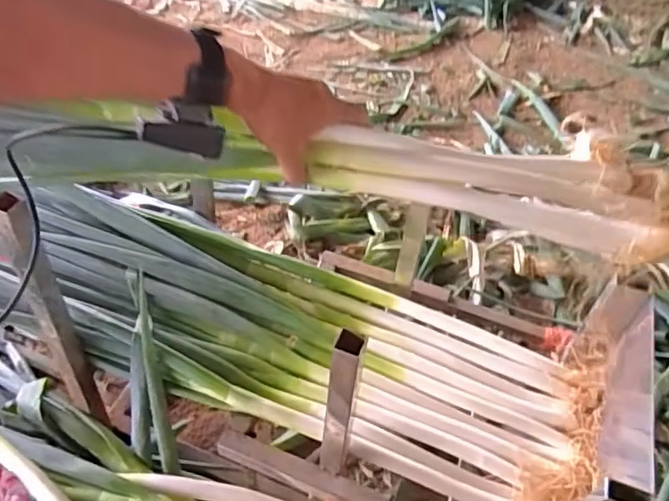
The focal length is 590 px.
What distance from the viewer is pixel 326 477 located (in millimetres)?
676

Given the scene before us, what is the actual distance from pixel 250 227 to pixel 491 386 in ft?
2.248

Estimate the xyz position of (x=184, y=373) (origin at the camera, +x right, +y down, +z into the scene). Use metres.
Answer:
(-0.181, 0.149, 0.705)

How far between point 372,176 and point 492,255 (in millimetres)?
673

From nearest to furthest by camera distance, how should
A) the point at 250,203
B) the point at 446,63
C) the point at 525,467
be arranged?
the point at 525,467 → the point at 250,203 → the point at 446,63

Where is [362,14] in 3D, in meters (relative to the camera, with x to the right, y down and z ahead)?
(0.100, -0.865, 2.158)

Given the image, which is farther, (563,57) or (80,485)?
(563,57)

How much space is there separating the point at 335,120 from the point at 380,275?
1.332 ft

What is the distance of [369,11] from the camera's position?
2161 mm

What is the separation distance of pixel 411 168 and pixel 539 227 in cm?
12.8

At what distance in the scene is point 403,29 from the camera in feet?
6.774

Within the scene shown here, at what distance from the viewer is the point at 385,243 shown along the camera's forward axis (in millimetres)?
1162

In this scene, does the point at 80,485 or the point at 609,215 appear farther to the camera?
the point at 80,485

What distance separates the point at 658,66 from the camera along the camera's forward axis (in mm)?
1930

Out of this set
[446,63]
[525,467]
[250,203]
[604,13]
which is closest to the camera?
[525,467]

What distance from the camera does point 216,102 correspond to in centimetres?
48.7

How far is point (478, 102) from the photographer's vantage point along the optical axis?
1.716m

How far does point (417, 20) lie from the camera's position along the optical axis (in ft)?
6.879

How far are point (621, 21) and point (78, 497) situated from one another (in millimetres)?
2315

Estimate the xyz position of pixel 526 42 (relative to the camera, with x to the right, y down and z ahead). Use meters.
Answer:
(0.665, -0.722, 2.067)

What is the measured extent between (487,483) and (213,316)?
39.7 cm

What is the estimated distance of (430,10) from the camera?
213.2 centimetres
